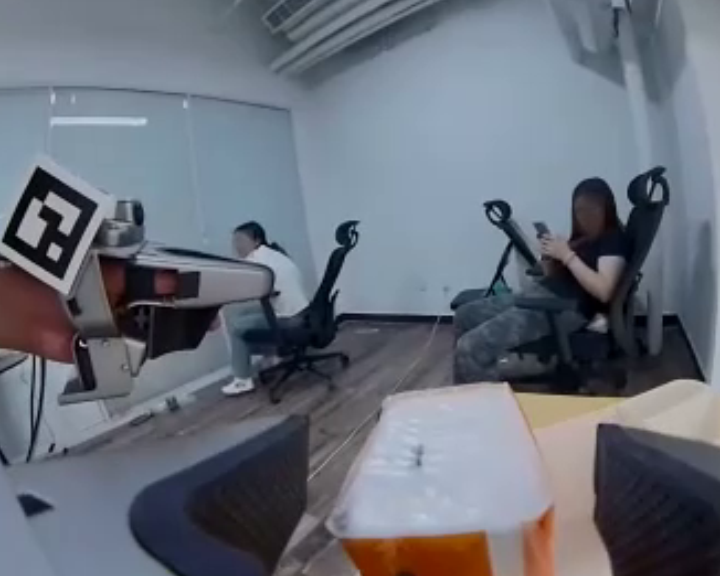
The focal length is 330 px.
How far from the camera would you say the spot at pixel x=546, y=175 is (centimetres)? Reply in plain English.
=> Measured from the camera, the spot at pixel x=546, y=175 is 202.1 cm away.
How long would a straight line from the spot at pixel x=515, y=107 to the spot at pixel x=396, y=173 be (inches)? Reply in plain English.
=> A string stretched from the spot at pixel x=515, y=107 to the spot at pixel x=396, y=173 would measure 46.5 in.
